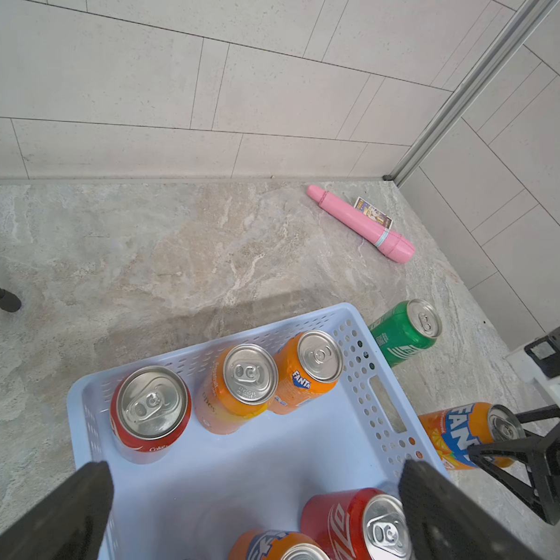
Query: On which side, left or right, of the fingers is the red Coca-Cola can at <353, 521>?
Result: right
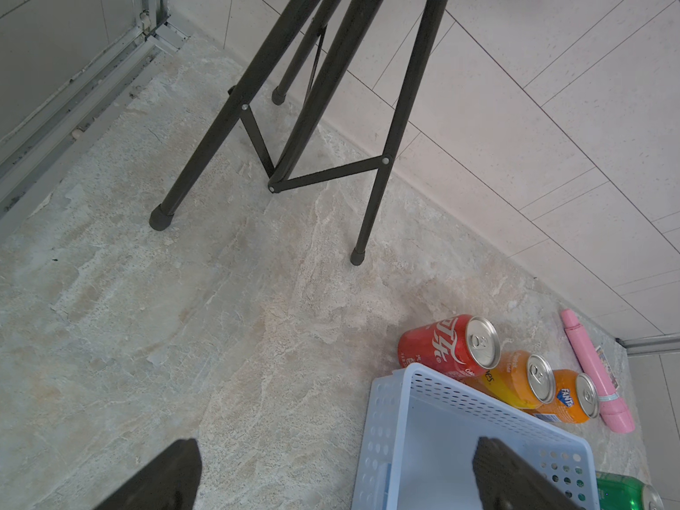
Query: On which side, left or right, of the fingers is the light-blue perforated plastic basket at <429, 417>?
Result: right
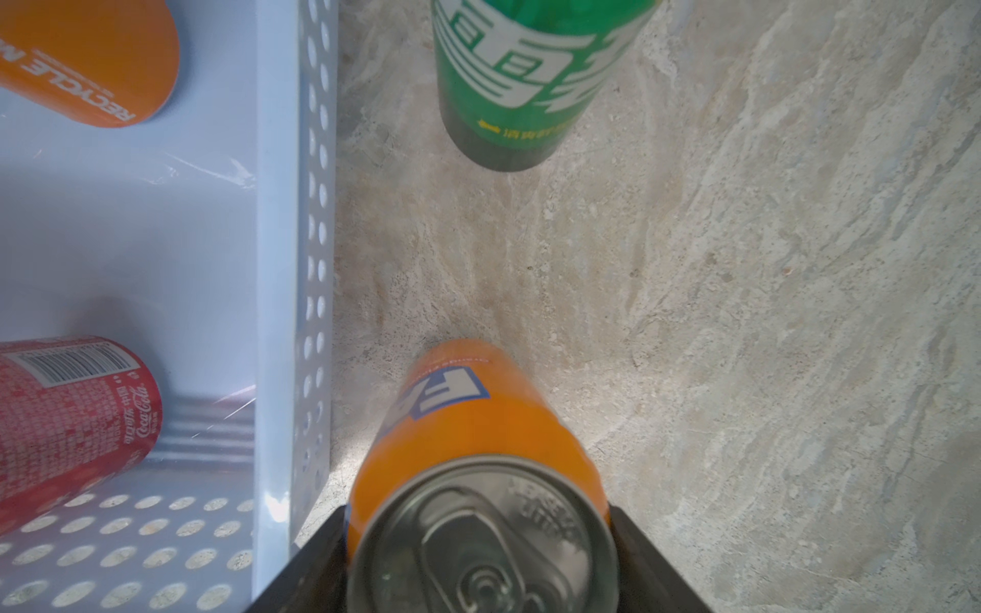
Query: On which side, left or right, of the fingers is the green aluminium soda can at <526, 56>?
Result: right
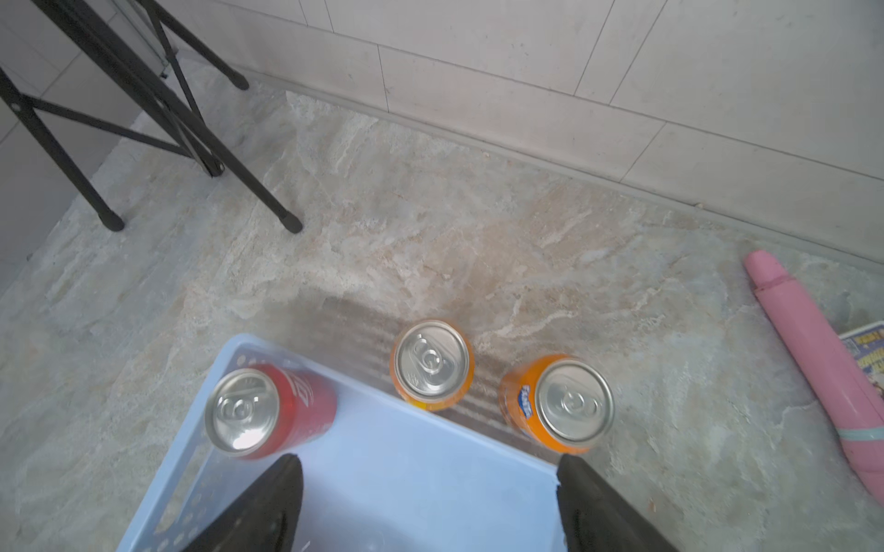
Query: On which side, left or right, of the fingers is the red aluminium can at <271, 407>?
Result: left
